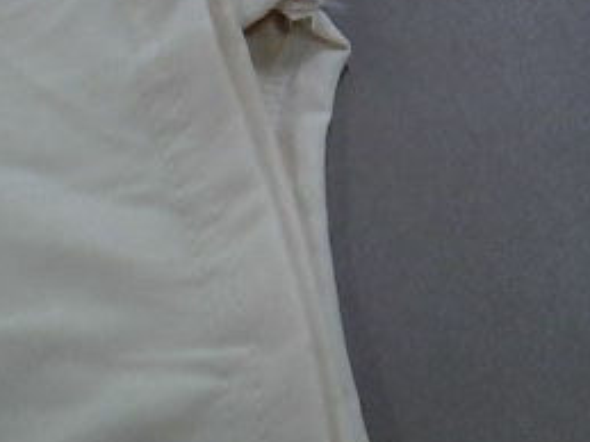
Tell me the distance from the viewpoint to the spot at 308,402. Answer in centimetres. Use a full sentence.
The estimated depth of the spot at 308,402 from the camera is 19.9 centimetres.
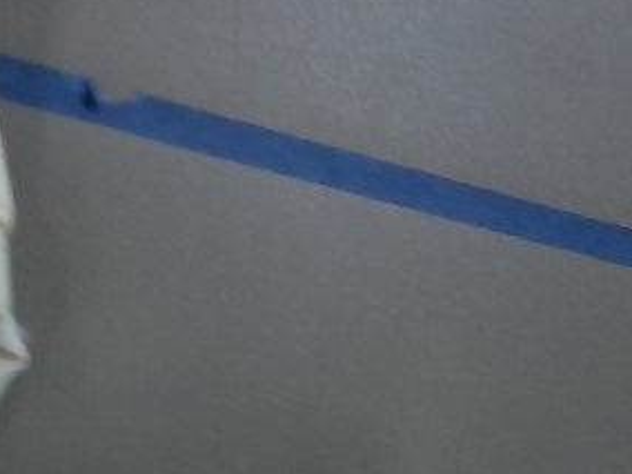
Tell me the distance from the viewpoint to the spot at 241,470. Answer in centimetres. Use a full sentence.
The estimated depth of the spot at 241,470 from the camera is 21.3 centimetres.
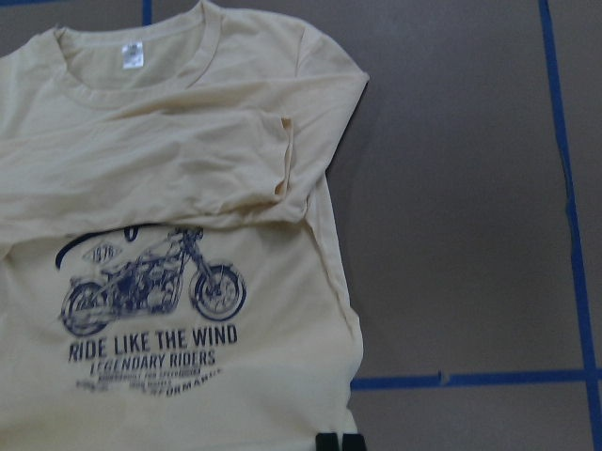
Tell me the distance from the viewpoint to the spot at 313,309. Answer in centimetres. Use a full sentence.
The estimated depth of the spot at 313,309 from the camera is 37.3 centimetres.
